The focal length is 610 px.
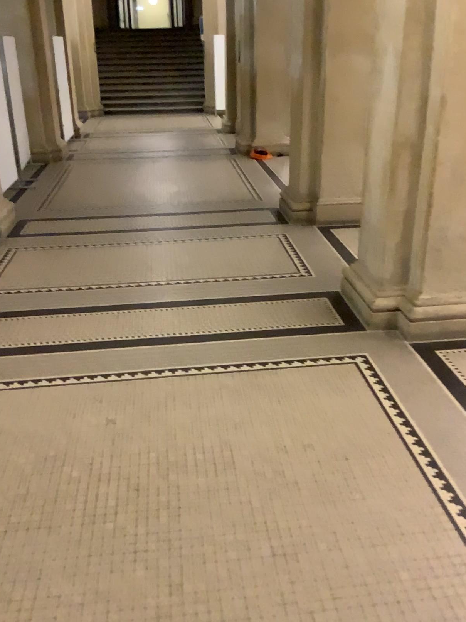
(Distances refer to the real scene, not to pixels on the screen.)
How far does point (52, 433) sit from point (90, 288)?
183 centimetres

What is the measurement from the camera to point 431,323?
4039 mm

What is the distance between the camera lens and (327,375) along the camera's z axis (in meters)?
3.65

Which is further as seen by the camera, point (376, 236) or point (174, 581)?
point (376, 236)

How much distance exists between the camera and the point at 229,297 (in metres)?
4.67

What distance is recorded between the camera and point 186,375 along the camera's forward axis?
12.1 ft

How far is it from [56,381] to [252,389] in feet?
3.80

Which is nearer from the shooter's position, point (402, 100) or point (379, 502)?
point (379, 502)

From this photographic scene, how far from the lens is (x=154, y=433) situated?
124 inches

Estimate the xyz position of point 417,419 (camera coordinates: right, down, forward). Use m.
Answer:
(0.96, 0.56, 3.21)

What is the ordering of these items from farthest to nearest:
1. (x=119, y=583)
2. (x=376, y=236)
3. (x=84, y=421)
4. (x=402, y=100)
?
1. (x=376, y=236)
2. (x=402, y=100)
3. (x=84, y=421)
4. (x=119, y=583)

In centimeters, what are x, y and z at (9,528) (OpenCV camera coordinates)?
(-92, 89, 255)

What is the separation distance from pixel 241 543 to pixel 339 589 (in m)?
0.42

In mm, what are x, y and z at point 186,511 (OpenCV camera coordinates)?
(-198, 845, 2630)

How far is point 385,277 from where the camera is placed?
13.6 feet

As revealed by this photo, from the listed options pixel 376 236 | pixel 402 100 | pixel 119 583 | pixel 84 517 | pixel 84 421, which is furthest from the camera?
pixel 376 236

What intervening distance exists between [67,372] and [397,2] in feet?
9.80

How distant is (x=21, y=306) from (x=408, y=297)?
9.08 feet

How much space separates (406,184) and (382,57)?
0.82 meters

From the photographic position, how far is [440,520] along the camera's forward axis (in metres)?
2.56

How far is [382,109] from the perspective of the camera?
3.93m

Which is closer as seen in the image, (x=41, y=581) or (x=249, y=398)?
(x=41, y=581)

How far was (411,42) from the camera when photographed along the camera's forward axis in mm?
3595
